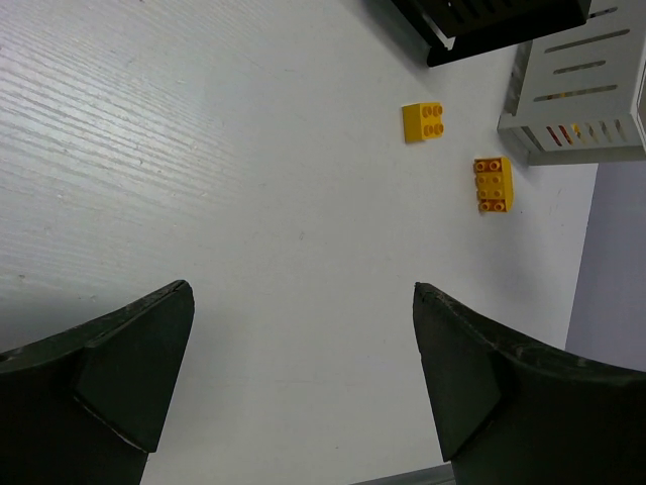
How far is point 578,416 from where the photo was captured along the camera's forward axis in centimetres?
5.5

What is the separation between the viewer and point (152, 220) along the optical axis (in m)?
0.23

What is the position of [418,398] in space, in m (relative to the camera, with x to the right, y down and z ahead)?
(0.109, 0.161, 0.418)

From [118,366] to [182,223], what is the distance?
152 millimetres

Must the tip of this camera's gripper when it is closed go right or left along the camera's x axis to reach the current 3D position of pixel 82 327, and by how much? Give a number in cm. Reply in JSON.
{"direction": "left", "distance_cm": 5.2}

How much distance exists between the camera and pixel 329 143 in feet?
1.00

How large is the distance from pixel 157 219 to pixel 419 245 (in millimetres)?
255

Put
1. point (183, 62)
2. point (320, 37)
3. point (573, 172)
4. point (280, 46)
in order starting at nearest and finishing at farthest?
1. point (183, 62)
2. point (280, 46)
3. point (320, 37)
4. point (573, 172)

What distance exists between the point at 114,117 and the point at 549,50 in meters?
0.48

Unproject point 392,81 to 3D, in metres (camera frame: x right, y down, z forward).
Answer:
(0.067, -0.144, 0.345)

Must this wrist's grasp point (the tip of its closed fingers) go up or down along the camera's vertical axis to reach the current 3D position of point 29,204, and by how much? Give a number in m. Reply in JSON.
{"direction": "up", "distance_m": 0.037}

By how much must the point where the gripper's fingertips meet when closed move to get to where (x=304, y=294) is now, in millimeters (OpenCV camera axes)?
(-3, 20, 154)

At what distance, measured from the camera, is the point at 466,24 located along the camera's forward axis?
1.053ft

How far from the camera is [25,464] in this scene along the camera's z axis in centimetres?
6.8

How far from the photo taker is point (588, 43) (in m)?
0.42

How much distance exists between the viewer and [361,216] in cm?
33.6

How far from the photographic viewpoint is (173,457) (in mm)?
247

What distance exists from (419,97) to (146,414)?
35.3 centimetres

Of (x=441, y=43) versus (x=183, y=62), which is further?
(x=441, y=43)

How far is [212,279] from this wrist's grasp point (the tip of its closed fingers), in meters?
0.12

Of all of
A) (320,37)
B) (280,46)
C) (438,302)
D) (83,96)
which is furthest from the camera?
(320,37)

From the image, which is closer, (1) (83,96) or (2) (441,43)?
(1) (83,96)

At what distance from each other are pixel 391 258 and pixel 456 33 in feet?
0.66

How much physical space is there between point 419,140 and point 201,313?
0.24 m

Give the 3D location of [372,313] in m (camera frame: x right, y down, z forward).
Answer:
(0.052, 0.061, 0.358)

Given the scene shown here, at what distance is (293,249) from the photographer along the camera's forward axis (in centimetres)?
29.3

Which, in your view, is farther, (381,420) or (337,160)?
(381,420)
